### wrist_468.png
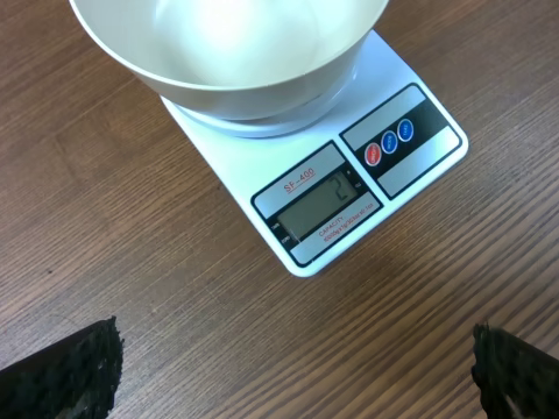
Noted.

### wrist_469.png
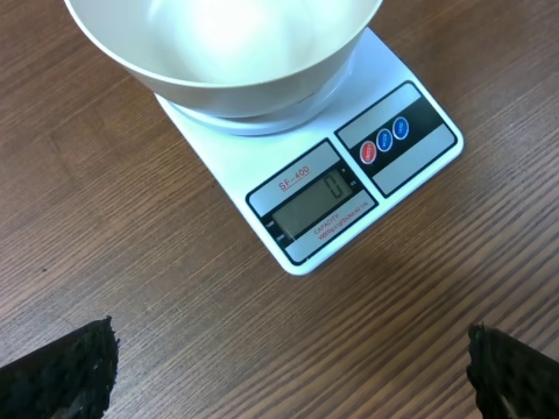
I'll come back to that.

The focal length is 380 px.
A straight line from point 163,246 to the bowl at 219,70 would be 0.122 m long.
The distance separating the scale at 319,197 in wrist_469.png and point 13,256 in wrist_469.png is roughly 0.209 m.
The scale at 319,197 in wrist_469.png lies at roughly 0.242 m from the camera.
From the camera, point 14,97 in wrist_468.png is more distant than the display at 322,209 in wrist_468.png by 0.054 m.
